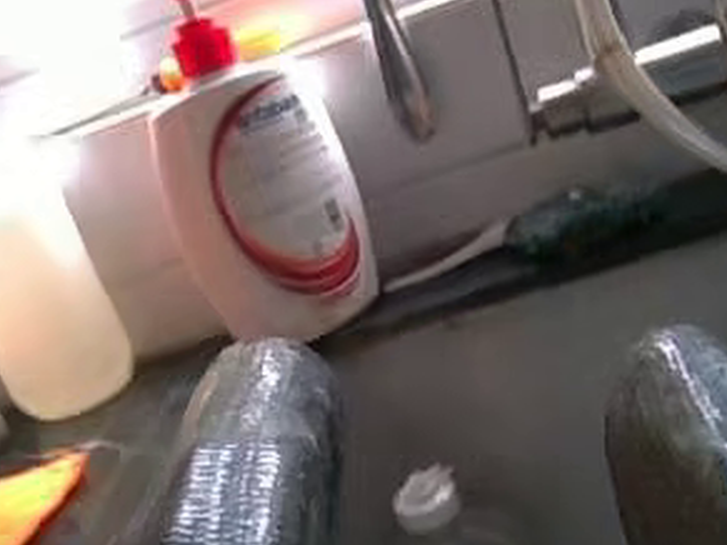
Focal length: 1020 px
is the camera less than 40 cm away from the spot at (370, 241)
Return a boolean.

False

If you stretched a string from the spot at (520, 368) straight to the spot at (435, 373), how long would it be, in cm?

Best guess: 4.1 cm.

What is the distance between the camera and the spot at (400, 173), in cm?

Its depth is about 51.6 cm.

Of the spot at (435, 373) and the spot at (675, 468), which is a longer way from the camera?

That's the spot at (435, 373).

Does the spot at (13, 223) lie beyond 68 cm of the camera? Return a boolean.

False

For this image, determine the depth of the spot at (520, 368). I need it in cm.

The spot at (520, 368) sits about 46.9 cm away.

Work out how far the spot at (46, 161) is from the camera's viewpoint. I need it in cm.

That's 51.9 cm.

